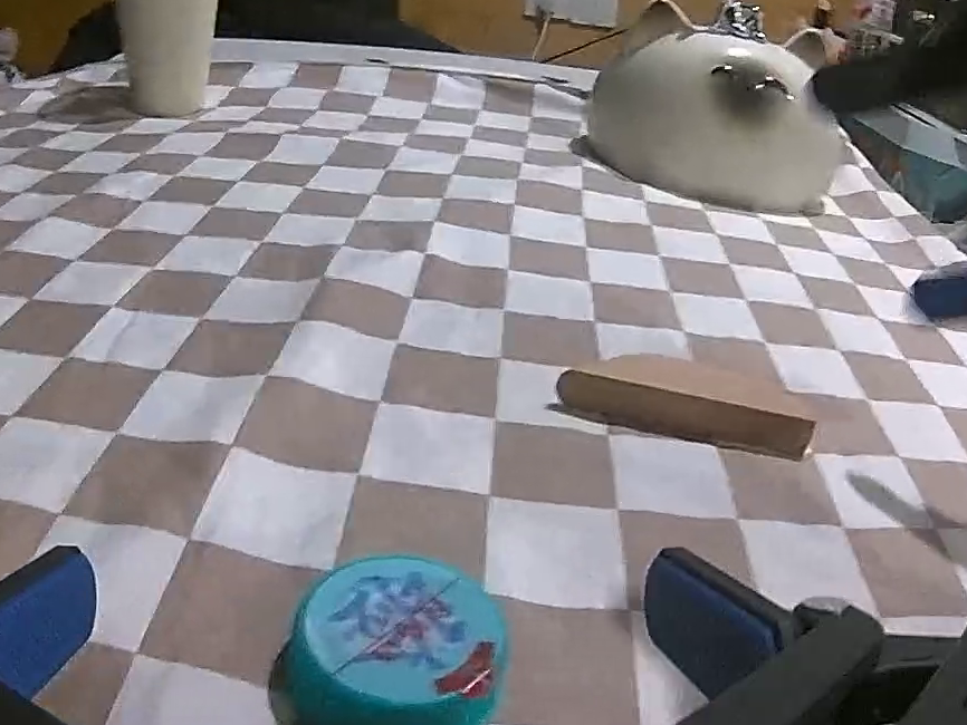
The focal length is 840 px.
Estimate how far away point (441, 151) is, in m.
0.516
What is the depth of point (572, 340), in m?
0.323
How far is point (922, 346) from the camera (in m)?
0.340
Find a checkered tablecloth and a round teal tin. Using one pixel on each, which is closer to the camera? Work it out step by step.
Checkered tablecloth: at (193, 351), depth ≈ 29.6 cm
Round teal tin: at (395, 657), depth ≈ 16.6 cm
Comparison: 16.6 < 29.6
Closer to the camera: round teal tin
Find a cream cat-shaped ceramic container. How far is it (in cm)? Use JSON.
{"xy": [719, 128], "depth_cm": 46.8}
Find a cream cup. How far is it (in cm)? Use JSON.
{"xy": [165, 38], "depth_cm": 54.4}
